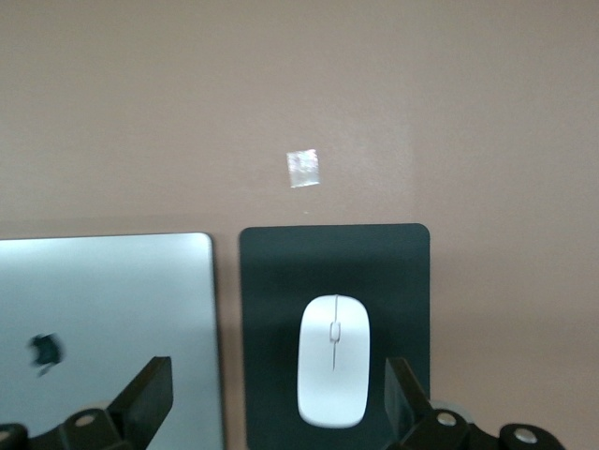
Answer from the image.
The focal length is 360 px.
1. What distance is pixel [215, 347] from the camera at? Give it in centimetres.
31.2 centimetres
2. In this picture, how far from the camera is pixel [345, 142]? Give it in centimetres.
30.5 centimetres
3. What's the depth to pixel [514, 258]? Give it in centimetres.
30.2 centimetres
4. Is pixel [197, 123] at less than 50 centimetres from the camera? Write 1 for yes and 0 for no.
1
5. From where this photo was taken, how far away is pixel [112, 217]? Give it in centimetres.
32.2 centimetres
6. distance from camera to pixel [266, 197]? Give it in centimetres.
31.2 centimetres
